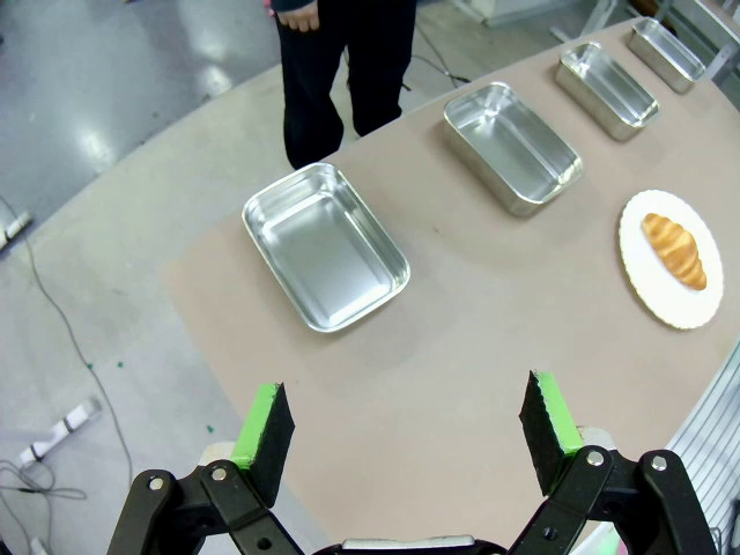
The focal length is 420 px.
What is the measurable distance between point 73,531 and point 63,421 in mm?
431

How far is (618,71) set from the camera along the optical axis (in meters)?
0.595

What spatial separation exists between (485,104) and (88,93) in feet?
7.072

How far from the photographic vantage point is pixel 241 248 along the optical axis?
49.4 cm

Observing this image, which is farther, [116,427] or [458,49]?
[458,49]

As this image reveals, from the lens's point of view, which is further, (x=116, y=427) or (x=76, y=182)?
(x=76, y=182)

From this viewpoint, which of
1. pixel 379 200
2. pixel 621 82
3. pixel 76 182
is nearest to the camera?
pixel 379 200

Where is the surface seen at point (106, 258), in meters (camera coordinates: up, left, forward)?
(0.100, 1.044, 1.439)

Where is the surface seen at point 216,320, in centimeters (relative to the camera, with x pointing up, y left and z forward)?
(-4.3, 17.8, 46.5)

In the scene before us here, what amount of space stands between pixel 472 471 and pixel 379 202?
0.340 m

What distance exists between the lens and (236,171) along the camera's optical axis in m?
1.572

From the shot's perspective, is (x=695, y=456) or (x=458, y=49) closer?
(x=695, y=456)

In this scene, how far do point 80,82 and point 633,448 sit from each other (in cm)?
267.4

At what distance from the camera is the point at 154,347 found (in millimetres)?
1336

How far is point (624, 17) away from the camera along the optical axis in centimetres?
204.7

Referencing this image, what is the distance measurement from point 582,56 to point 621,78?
0.271ft

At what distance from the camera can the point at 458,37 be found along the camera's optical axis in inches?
72.25

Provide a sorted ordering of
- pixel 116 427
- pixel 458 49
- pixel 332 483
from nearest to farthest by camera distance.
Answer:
1. pixel 332 483
2. pixel 116 427
3. pixel 458 49

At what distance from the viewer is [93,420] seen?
4.034ft

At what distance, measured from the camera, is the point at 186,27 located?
1.858 meters

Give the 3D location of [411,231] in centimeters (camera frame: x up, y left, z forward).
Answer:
(6.4, -5.1, 51.3)

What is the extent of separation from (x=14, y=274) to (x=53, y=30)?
6.265 feet

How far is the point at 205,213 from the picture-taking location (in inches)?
59.52
